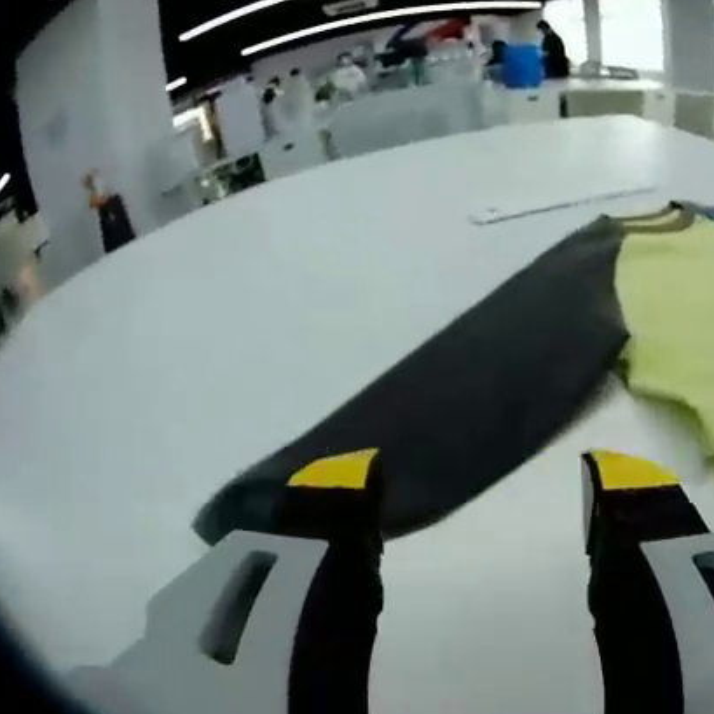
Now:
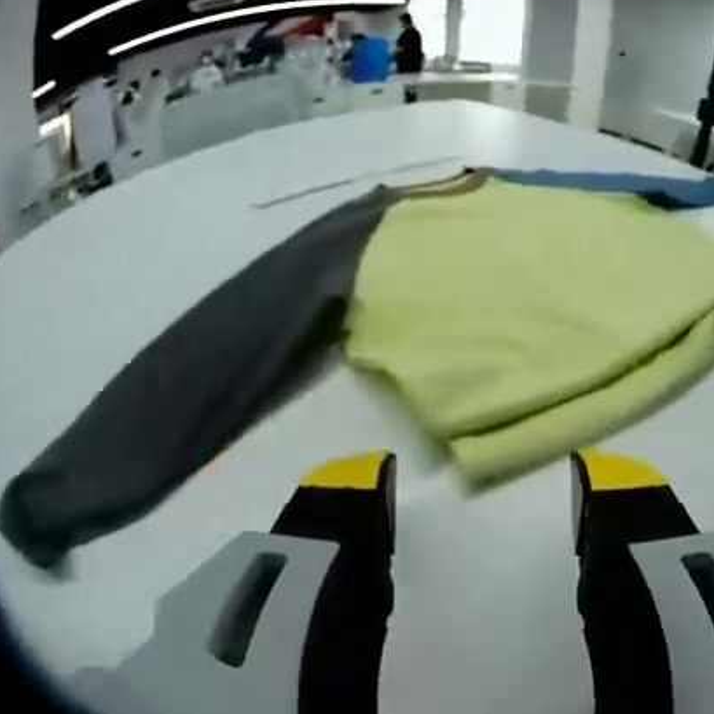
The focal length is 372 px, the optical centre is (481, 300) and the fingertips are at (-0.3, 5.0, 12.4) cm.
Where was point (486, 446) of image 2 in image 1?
out of view
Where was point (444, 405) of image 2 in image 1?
out of view
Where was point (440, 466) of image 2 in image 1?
[707, 479]
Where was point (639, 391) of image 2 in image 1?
out of view
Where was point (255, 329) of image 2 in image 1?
[534, 353]
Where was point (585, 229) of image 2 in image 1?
out of view
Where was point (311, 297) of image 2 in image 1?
[587, 326]
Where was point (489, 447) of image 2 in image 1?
out of view
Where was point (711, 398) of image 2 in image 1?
out of view
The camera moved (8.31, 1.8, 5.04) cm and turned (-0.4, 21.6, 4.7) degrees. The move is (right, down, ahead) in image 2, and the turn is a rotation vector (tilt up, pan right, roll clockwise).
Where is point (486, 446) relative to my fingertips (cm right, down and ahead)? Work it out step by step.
Match in image 1: out of view, so can't triangulate
Depth by eye ≈ 15.3 cm
Right of the camera ≈ 0.2 cm
Down from the camera ≈ 6.3 cm
From the fingertips = (right, down, depth) − fingertips = (0.2, 6.3, 15.3) − (-0.3, 5.0, 12.4) = (0.5, 1.3, 2.9) cm
Between the fingers? no
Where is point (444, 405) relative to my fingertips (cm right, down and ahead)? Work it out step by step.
Match in image 1: out of view, so can't triangulate
Depth by eye ≈ 17.1 cm
Right of the camera ≈ -1.8 cm
Down from the camera ≈ 5.0 cm
From the fingertips = (right, down, depth) − fingertips = (-1.8, 5.0, 17.1) − (-0.3, 5.0, 12.4) = (-1.5, 0.0, 4.7) cm
Between the fingers? no
